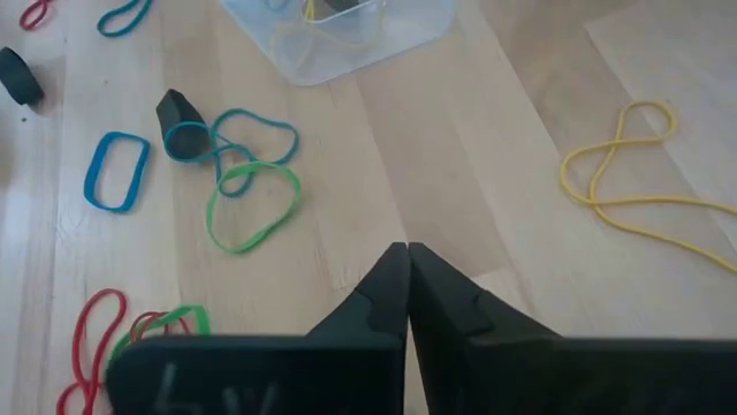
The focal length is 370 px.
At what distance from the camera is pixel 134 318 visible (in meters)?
0.222

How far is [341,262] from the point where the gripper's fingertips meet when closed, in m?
0.101

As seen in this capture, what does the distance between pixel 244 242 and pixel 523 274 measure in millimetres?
156

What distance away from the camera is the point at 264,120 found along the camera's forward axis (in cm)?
25.1

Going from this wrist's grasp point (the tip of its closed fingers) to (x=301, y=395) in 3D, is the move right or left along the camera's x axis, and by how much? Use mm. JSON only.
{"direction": "left", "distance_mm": 17}

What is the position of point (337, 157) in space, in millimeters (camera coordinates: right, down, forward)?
(-16, -31, 229)

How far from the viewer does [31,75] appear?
1.014 ft

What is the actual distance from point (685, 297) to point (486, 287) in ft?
0.283

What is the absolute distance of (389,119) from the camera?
231mm

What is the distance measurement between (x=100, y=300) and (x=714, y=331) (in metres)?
0.325

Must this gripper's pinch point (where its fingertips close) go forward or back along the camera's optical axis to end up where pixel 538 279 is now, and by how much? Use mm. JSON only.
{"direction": "forward", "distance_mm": 73}

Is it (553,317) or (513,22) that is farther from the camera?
(513,22)

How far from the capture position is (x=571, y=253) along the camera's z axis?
0.183 metres

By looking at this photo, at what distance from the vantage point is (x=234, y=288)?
0.704 feet

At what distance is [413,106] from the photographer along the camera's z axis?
230mm

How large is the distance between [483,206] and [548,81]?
87 mm

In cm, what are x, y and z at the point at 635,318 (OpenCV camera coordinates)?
(12.3, 5.1, 16.8)

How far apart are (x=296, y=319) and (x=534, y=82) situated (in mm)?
193

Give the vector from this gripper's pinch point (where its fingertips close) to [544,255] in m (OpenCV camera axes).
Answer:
(0.079, 0.005, 0.076)

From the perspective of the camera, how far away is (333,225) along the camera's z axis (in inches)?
8.46

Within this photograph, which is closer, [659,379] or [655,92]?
[659,379]

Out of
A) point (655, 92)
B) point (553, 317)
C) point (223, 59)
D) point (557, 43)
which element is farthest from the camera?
point (223, 59)

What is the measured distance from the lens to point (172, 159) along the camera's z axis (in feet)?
0.844

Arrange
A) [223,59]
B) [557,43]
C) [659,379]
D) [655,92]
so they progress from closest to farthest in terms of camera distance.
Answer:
[659,379] < [655,92] < [557,43] < [223,59]

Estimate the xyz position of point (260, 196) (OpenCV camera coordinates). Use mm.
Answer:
(-65, -7, 232)

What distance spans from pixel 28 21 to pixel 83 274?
283 mm

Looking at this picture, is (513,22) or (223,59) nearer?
(513,22)
